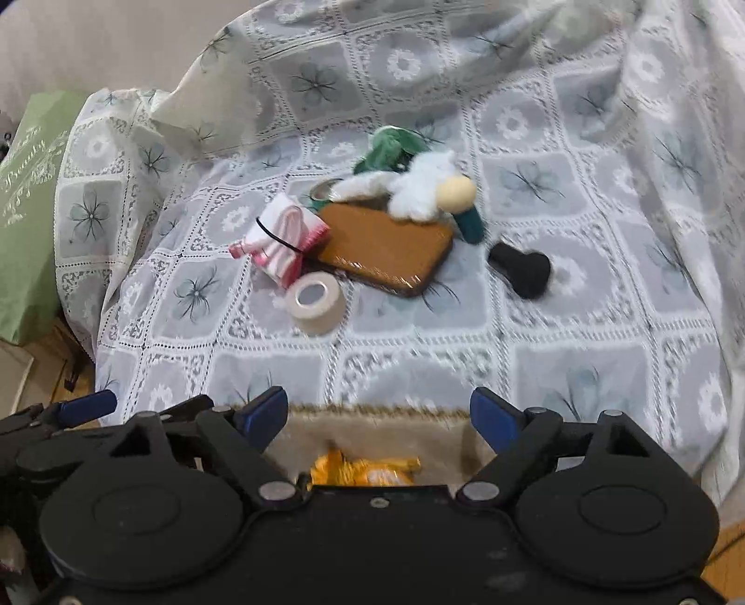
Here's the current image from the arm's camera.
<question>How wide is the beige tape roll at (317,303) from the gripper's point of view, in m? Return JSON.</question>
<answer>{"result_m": 0.046}</answer>
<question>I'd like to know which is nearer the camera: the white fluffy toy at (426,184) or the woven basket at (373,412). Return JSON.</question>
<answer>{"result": "woven basket"}</answer>
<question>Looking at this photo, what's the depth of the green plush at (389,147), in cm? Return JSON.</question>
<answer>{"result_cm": 35.0}</answer>
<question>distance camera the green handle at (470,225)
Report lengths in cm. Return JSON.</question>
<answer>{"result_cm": 29.4}</answer>
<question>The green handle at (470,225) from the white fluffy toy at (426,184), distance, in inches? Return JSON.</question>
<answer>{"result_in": 2.3}</answer>
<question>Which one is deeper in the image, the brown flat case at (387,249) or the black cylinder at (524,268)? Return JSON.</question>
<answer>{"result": "brown flat case"}</answer>
